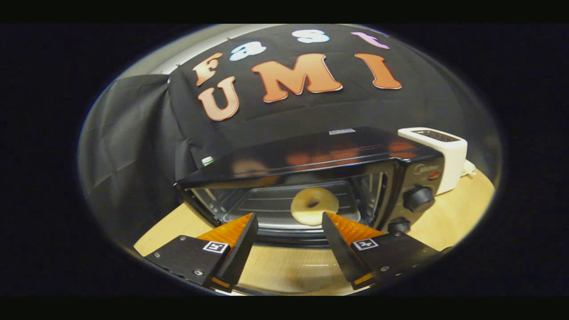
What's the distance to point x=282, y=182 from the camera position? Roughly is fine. 13cm, roughly.
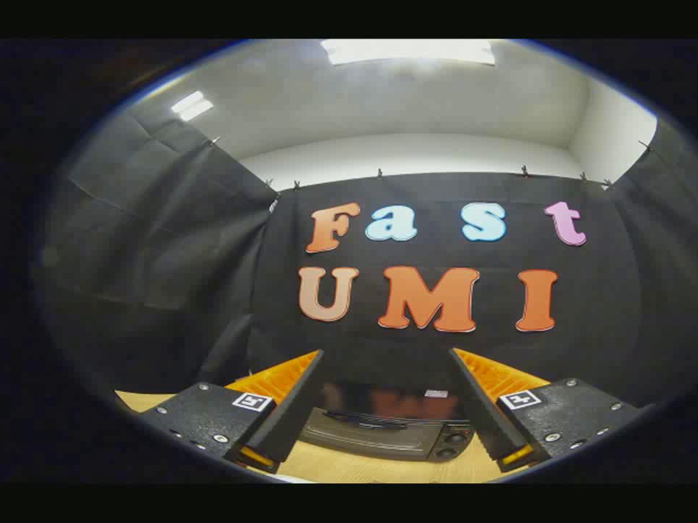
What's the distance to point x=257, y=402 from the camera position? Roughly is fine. 8cm, roughly.
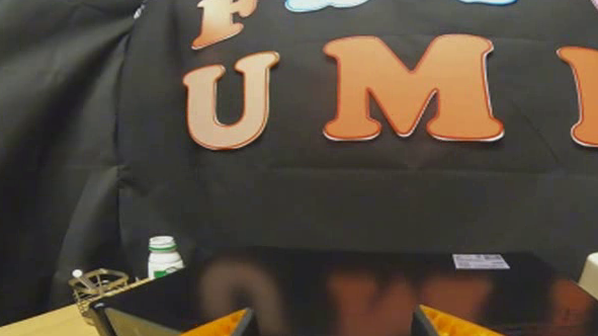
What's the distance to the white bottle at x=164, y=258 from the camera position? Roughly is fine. 46cm, roughly.
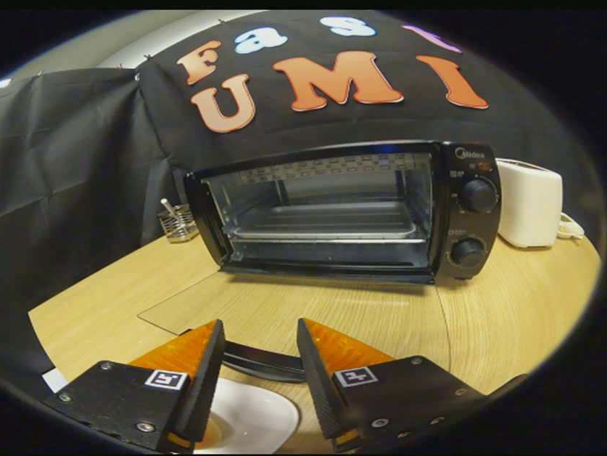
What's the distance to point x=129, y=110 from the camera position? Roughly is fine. 79cm, roughly.
